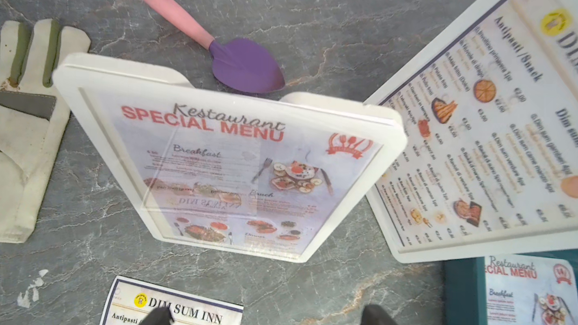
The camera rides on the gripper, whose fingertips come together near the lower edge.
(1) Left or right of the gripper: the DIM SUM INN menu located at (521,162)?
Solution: right
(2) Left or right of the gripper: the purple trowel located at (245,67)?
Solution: left
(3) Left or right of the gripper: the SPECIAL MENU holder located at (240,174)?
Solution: left
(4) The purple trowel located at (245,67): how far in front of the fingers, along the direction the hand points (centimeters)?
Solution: 32
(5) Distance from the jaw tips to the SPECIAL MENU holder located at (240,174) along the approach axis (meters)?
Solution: 0.09
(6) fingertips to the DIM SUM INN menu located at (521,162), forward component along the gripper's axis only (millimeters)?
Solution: 112
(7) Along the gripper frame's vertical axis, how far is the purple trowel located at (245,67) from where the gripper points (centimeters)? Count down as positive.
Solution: -4
